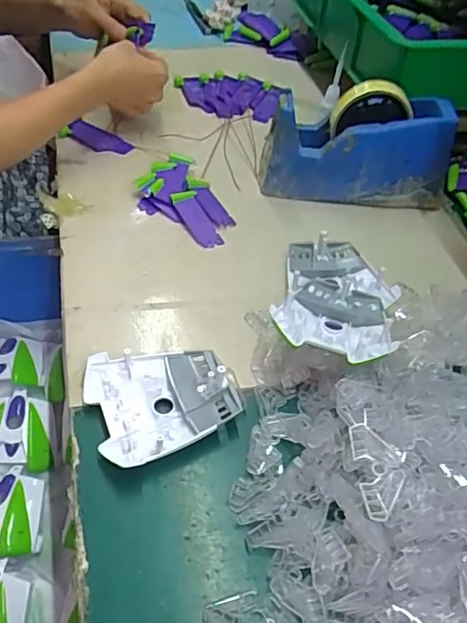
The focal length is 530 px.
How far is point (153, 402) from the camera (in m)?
0.406
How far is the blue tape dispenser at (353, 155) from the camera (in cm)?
58.2
